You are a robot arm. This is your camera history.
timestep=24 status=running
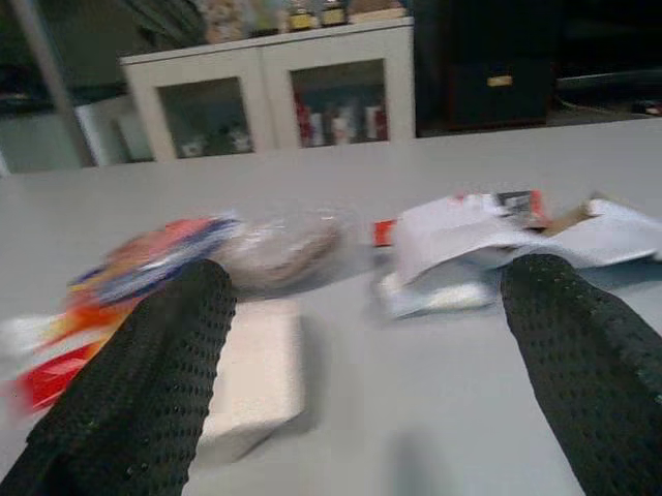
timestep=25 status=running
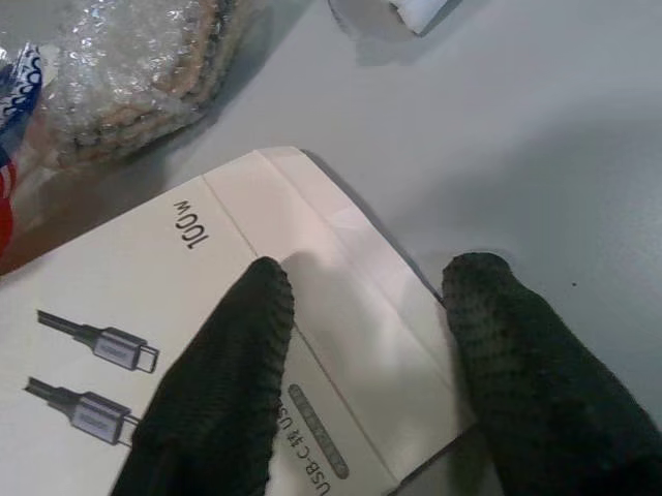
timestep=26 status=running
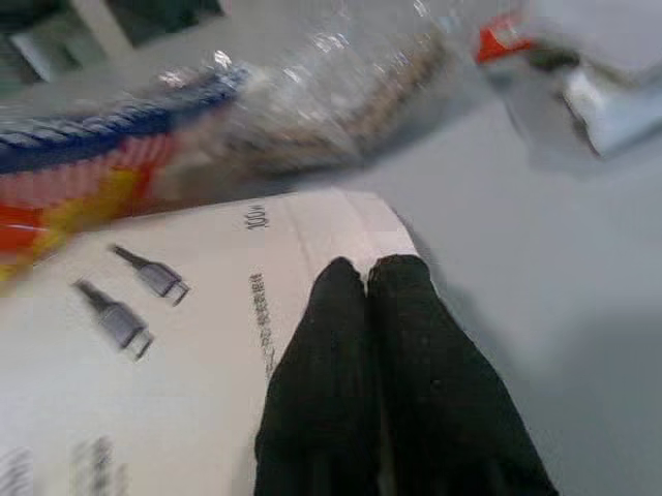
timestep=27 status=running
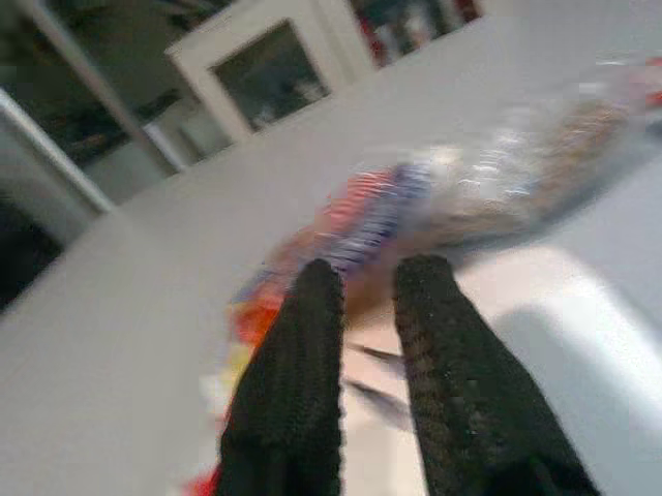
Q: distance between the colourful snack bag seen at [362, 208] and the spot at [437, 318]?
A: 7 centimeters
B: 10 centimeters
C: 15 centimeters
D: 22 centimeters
C: 15 centimeters
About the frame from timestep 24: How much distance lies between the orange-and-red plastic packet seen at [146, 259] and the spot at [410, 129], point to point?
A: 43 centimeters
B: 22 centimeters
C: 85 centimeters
C: 85 centimeters
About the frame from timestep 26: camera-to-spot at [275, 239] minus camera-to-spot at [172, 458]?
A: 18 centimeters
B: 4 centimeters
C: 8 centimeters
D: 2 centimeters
B: 4 centimeters
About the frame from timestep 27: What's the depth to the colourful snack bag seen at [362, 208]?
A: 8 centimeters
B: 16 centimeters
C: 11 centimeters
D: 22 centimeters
D: 22 centimeters
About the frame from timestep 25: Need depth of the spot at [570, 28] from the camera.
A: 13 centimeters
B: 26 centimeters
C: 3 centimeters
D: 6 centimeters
A: 13 centimeters
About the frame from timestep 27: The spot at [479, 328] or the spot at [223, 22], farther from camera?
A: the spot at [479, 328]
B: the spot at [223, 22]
B: the spot at [223, 22]
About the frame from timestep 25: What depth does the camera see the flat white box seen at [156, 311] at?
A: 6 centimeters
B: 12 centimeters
B: 12 centimeters
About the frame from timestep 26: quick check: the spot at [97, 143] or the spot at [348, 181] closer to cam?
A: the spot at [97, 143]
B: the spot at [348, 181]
A: the spot at [97, 143]
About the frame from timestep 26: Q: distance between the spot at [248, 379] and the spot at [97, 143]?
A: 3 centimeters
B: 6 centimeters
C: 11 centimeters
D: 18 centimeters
C: 11 centimeters
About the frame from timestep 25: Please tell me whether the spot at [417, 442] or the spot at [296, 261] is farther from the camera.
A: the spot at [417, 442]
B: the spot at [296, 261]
B: the spot at [296, 261]
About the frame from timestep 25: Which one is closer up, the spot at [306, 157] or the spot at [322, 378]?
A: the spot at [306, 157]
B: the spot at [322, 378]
B: the spot at [322, 378]
